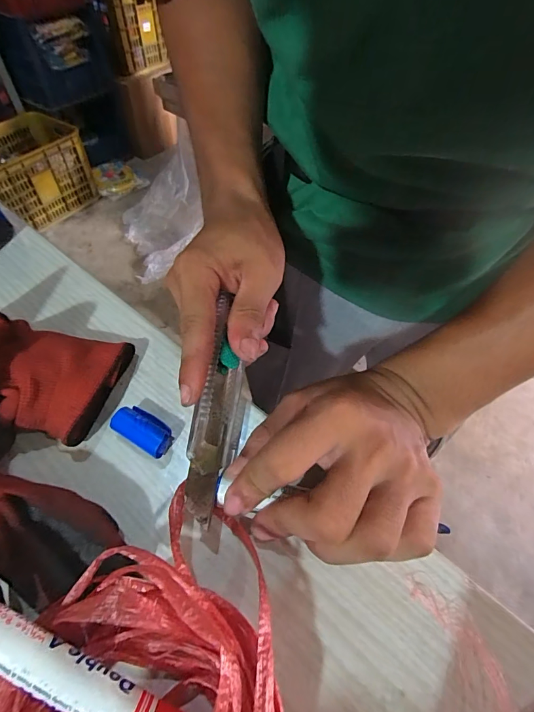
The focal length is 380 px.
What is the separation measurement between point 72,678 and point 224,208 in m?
0.262

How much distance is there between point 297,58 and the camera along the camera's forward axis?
0.246 meters

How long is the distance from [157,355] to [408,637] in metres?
0.215

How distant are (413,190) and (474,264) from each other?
0.295ft

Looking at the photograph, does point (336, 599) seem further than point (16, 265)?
No

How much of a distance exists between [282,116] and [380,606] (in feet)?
1.149

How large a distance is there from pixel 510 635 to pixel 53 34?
2.495 m

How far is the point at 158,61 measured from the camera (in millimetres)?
2151

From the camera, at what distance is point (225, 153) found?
27.7 cm

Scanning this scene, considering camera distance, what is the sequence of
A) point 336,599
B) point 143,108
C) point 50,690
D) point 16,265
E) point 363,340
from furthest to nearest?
point 143,108 > point 363,340 > point 16,265 > point 336,599 > point 50,690

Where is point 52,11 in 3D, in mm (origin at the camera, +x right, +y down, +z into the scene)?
(-937, -1507, 1644)

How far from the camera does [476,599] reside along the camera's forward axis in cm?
18.3

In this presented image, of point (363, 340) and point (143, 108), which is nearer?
point (363, 340)

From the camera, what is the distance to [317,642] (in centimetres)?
17.3

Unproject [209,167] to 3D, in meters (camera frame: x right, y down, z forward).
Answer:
(-0.043, -0.142, 0.283)

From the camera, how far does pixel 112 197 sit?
207.0cm

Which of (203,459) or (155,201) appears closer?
(203,459)

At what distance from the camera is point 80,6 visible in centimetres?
168.2

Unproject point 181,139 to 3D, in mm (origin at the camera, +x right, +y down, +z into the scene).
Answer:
(-430, -1092, 1892)

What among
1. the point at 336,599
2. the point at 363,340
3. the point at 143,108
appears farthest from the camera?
the point at 143,108

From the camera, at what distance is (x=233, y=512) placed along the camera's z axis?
0.188 meters

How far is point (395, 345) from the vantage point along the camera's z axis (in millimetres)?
429

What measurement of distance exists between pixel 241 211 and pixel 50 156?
76.06 inches
